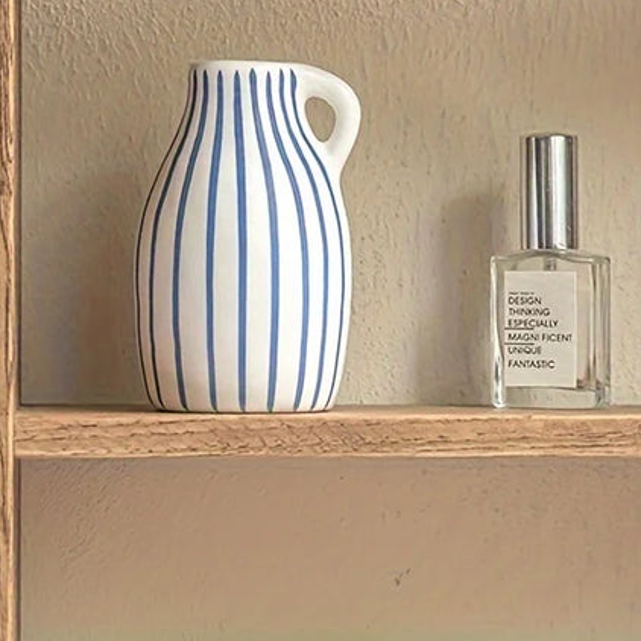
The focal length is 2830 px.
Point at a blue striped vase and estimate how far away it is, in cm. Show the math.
Location: (246, 246)
Edge pixels: (231, 410), (268, 64)
Span in the image = √((268 - 231)² + (410 - 64)²) = 348 px
Actual span ≈ 12.4 cm
Distance from the camera = focal length × actual span / span in the image = 2830 × 12.4 / 348 = 100.8 cm
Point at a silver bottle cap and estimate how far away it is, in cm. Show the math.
Location: (549, 192)
Edge pixels: (549, 248), (550, 132)
Span in the image = √((550 - 549)² + (248 - 132)²) = 116 px
Actual span ≈ 4.3 cm
Distance from the camera = focal length × actual span / span in the image = 2830 × 4.3 / 116 = 104.9 cm
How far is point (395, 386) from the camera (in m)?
1.09
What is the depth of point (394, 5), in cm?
110.8
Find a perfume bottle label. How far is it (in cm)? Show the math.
Location: (539, 328)
Edge pixels: (539, 272), (541, 386)
Span in the image = √((541 - 539)² + (386 - 272)²) = 114 px
Actual span ≈ 4.2 cm
Distance from the camera = focal length × actual span / span in the image = 2830 × 4.2 / 114 = 104.3 cm
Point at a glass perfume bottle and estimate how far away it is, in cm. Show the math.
Location: (549, 292)
Edge pixels: (549, 134), (552, 407)
Span in the image = √((552 - 549)² + (407 - 134)²) = 273 px
Actual span ≈ 10.1 cm
Distance from the camera = focal length × actual span / span in the image = 2830 × 10.1 / 273 = 104.7 cm
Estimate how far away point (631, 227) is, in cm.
110.1
